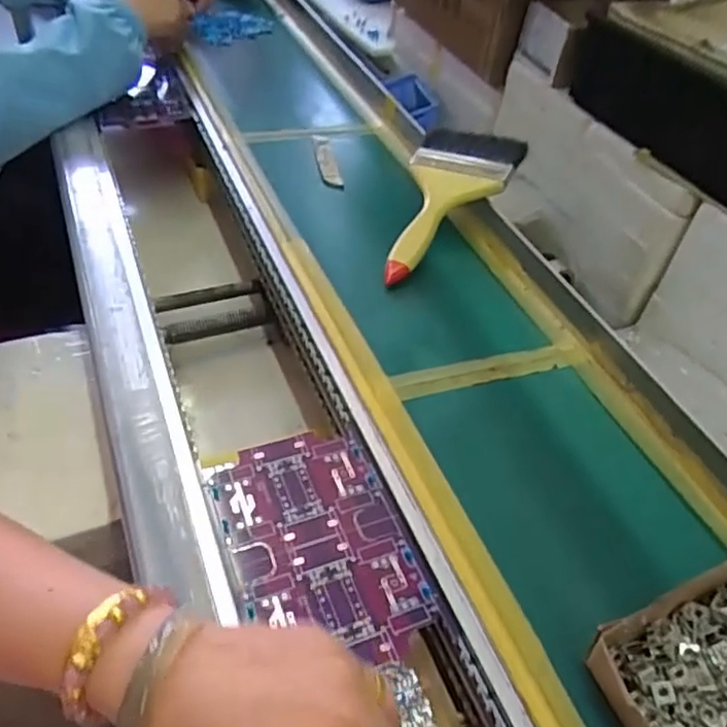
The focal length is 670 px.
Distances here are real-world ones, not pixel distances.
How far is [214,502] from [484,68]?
0.63m

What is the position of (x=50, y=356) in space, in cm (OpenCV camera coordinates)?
(-37.1, -0.8, 79.5)

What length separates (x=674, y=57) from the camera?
55.5cm

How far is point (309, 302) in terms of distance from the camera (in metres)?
0.55

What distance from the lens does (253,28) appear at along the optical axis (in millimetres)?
976

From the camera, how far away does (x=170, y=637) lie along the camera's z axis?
273mm

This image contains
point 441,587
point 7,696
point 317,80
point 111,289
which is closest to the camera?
point 441,587

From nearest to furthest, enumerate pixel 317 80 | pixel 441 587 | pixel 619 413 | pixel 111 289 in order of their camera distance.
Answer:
1. pixel 441 587
2. pixel 619 413
3. pixel 111 289
4. pixel 317 80

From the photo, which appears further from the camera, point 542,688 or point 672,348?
point 672,348

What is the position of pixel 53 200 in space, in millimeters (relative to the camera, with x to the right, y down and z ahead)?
(-427, -224, 921)

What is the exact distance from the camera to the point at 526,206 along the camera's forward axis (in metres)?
0.76

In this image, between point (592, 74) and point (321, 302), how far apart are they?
363 mm

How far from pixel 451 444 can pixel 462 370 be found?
6.2 centimetres

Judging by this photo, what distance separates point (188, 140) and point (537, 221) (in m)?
0.43

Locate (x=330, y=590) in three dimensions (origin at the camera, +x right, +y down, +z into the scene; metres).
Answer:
(-0.019, 0.132, 0.390)

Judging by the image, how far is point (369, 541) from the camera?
41.4cm

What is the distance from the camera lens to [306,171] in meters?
0.80

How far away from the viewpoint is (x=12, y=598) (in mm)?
296

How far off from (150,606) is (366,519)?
166 mm

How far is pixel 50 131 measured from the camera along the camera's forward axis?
29.57 inches

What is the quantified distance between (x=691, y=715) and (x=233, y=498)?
10.93 inches

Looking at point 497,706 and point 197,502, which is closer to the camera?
point 497,706

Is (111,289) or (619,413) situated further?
(111,289)
